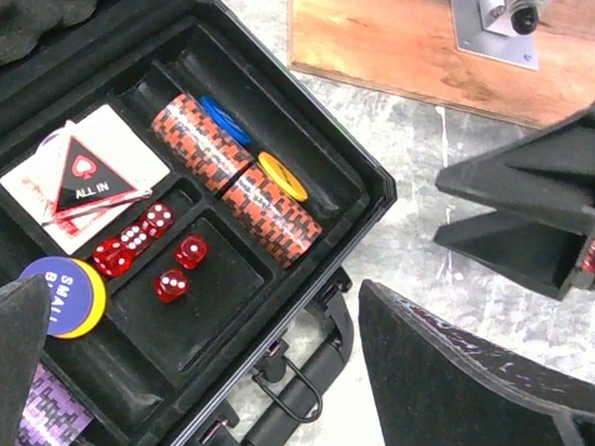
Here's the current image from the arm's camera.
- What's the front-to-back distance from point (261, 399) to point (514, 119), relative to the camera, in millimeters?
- 192 millimeters
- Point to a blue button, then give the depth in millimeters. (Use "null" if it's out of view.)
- (225, 119), 402 millimeters
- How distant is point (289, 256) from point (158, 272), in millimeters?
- 90 millimeters
